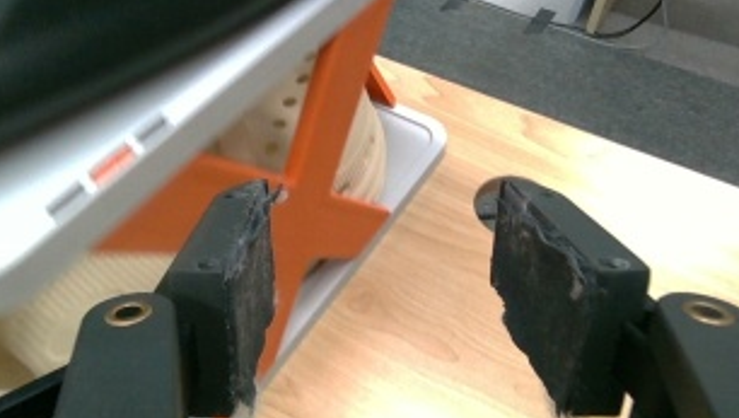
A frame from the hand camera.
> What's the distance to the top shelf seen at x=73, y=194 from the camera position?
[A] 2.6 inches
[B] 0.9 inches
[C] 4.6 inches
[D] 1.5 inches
[C] 4.6 inches
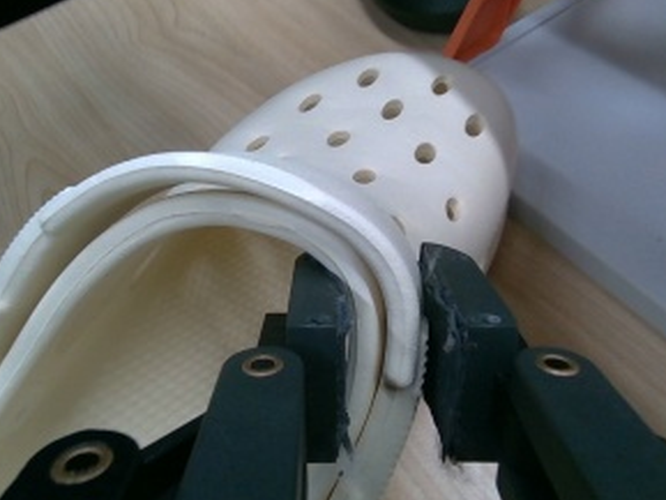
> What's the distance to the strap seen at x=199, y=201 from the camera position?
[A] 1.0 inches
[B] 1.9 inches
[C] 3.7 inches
[C] 3.7 inches
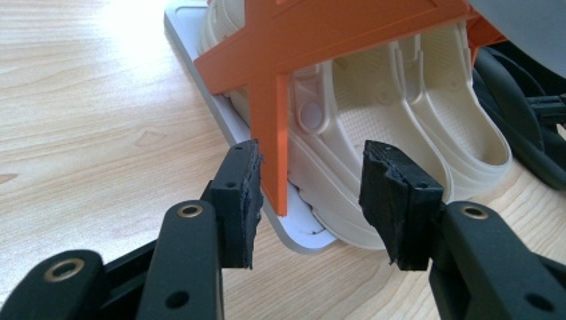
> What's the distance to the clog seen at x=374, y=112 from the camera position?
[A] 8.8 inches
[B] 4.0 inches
[A] 8.8 inches
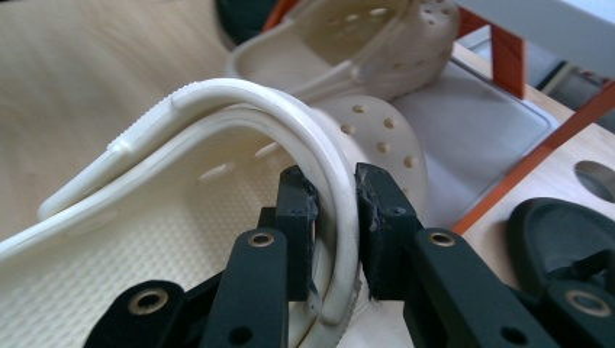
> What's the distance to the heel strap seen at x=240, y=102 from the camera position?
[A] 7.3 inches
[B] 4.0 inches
[B] 4.0 inches
